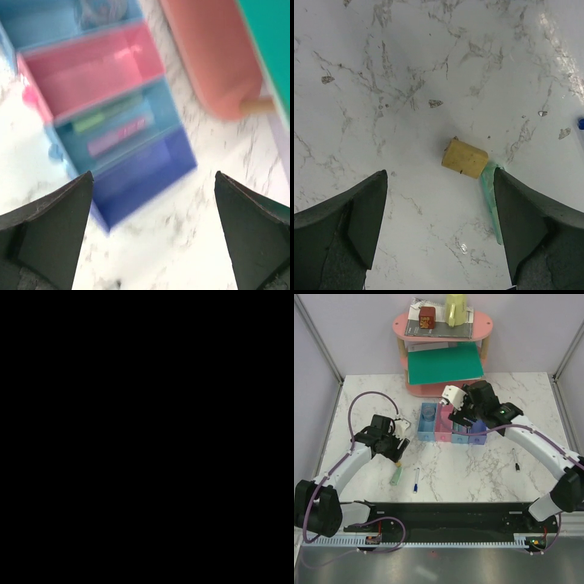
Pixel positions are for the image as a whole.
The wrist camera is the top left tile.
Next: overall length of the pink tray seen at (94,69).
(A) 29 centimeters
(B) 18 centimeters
(B)
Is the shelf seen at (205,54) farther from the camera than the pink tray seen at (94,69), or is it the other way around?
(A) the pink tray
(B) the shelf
(B)
